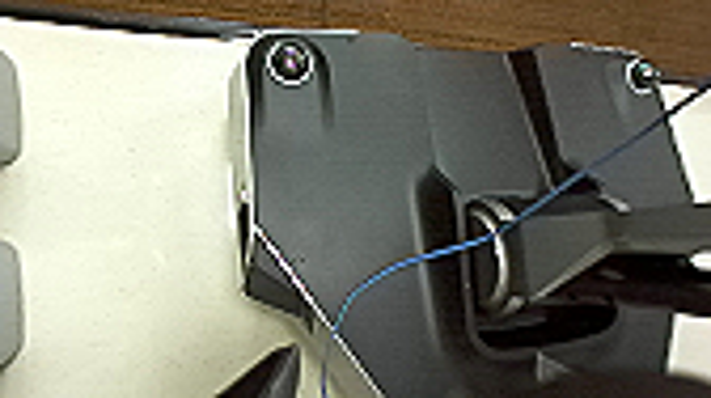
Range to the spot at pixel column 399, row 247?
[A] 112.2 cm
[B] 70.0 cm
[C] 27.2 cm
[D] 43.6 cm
D

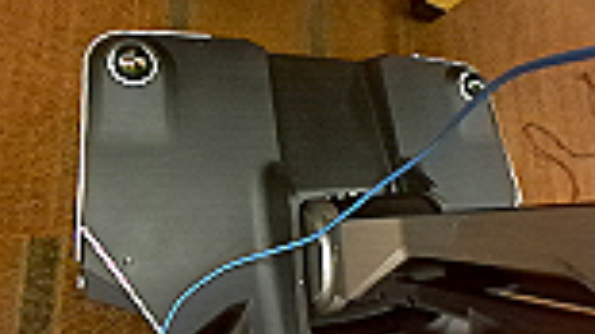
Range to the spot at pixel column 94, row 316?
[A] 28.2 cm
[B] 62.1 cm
B

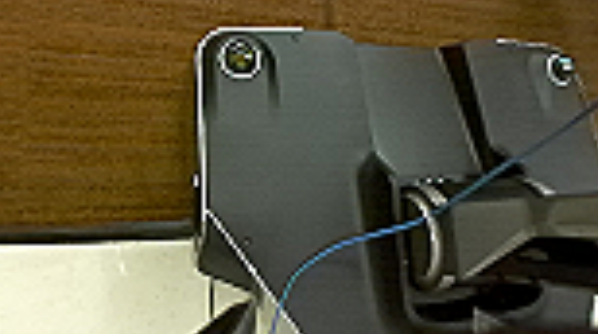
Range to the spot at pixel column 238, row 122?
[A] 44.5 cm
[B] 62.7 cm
A

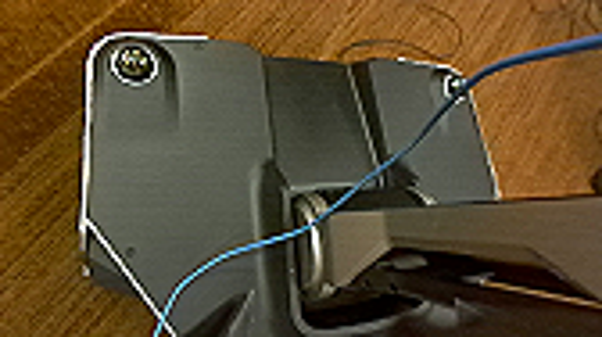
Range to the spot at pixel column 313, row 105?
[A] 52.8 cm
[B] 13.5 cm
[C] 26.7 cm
A

